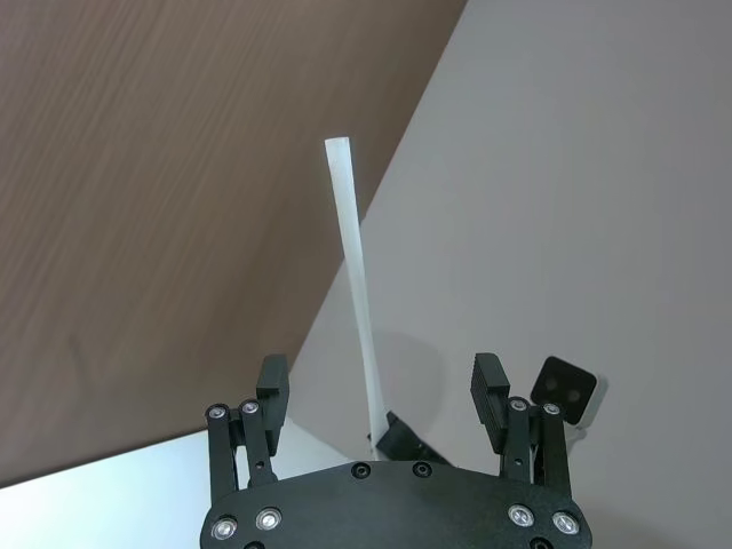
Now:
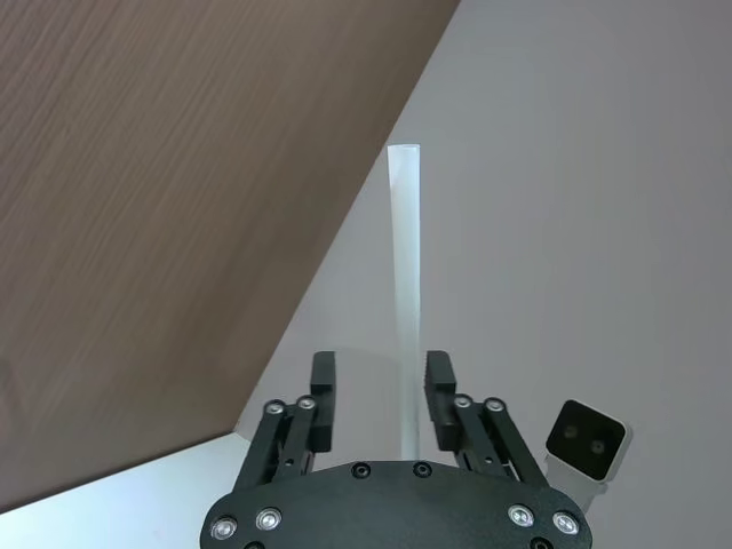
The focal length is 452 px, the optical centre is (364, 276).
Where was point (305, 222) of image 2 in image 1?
[327, 216]
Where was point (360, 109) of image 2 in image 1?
[373, 108]
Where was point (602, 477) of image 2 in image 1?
[576, 421]
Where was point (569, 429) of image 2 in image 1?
[549, 381]
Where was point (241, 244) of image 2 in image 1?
[267, 237]
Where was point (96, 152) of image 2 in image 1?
[136, 160]
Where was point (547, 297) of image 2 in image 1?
[562, 278]
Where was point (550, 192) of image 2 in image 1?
[562, 176]
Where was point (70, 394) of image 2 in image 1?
[123, 369]
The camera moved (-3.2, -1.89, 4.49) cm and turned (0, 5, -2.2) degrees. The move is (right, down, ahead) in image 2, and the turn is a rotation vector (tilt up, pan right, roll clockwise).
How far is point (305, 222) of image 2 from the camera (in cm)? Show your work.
In image 1: (327, 216)
Lens distortion: small
With the camera's turn undone = (327, 216) rotated by (0, -5, 2.2) degrees = (289, 213)
Disparity in x = 289 - 305 = -16 px
Pixels from centre = 289 - 364 = -75 px
Depth = (focal length * move right - pixels from centre * move ahead) / disparity = (452 * (-3.2) - (-75) * 4.49) / (-16) = (-1446.4 - (-336.75)) / (-16) = -1109.65 / (-16) = 69.4 cm
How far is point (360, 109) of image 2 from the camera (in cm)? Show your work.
In image 1: (373, 108)
Lens distortion: small
With the camera's turn undone = (373, 108) rotated by (0, -5, 2.2) degrees = (340, 107)
Disparity in x = 340 - 360 = -20 px
Pixels from centre = 340 - 364 = -24 px
Depth = (focal length * move right - pixels from centre * move ahead) / disparity = (452 * (-3.2) - (-24) * 4.49) / (-20) = (-1446.4 - (-107.76)) / (-20) = -1338.64 / (-20) = 66.9 cm
